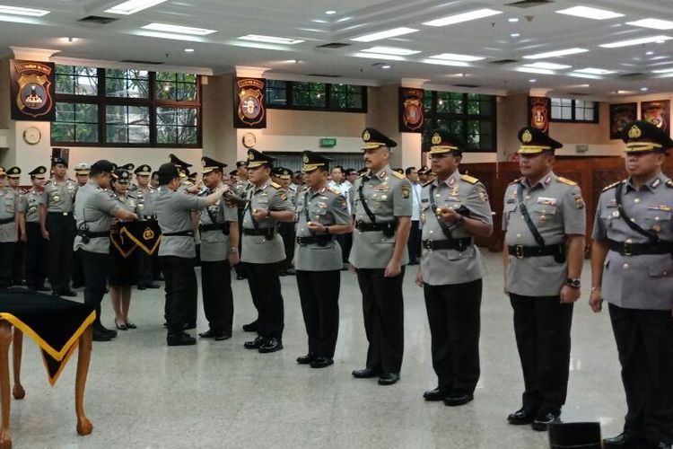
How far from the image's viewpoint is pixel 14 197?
963 cm

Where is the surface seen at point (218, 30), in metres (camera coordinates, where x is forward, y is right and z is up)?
(12.62, -1.92, 3.16)

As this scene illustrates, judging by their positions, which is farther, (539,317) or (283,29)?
(283,29)

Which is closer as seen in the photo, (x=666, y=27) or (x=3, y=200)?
(x=3, y=200)

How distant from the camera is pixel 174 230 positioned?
6.45 metres

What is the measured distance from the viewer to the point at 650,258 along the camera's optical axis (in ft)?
11.6

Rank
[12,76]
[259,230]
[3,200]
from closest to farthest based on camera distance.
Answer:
[259,230] < [3,200] < [12,76]

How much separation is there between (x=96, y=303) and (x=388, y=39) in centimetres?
866

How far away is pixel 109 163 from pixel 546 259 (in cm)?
418

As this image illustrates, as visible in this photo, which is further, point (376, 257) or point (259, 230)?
point (259, 230)

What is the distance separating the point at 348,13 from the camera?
12172 millimetres

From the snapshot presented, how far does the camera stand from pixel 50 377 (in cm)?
403

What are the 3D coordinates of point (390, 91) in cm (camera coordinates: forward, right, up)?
(1883, 132, 324)

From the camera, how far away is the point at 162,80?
1647 centimetres

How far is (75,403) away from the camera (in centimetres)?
418

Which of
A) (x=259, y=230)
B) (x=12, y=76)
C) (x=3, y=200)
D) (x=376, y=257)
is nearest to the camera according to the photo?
(x=376, y=257)

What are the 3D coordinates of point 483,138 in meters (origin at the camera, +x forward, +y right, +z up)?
(21.36, 4.04, 2.36)

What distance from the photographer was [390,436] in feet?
13.2

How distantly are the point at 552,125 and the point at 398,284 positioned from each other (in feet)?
61.2

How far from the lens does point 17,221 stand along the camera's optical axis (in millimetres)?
9750

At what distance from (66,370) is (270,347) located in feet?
5.03

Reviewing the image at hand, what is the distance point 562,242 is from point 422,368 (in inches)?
73.1

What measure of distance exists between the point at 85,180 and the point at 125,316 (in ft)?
8.95
